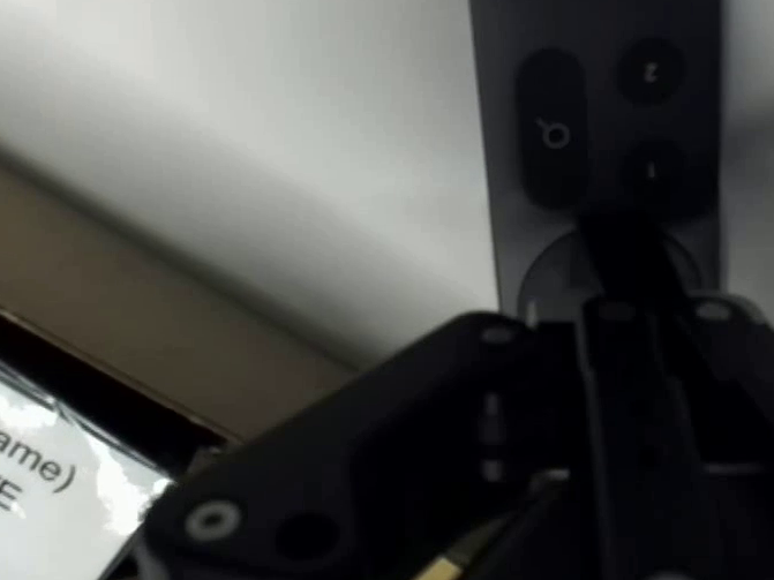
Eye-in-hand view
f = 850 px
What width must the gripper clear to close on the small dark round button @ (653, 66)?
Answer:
0.5 inches.
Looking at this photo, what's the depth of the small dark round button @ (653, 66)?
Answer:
6.2 inches.
